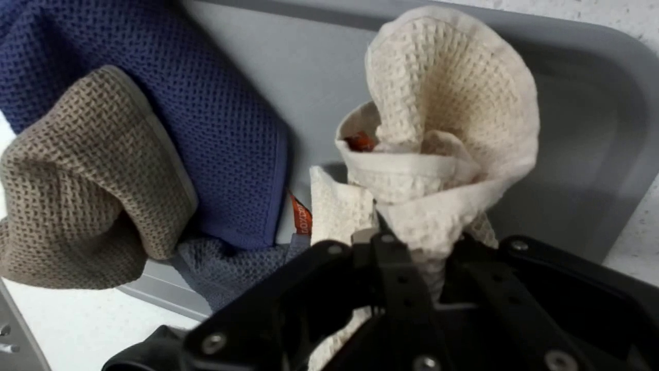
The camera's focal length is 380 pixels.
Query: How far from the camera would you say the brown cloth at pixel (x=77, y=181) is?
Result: 9.2 in
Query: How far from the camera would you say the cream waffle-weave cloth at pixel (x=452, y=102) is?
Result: 5.9 in
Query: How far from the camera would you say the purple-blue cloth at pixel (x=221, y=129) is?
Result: 9.5 in
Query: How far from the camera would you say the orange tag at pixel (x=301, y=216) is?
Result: 11.2 in
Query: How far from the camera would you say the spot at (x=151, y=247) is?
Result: 11.2 in
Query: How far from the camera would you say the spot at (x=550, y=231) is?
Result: 9.3 in
